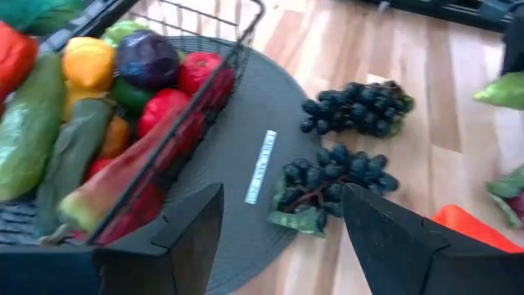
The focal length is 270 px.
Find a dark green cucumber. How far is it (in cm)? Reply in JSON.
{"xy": [83, 134], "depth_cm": 21.9}
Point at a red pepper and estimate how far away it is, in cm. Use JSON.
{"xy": [19, 45], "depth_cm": 22.3}
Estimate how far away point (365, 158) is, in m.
0.273
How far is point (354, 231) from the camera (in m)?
0.095
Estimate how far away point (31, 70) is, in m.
0.244
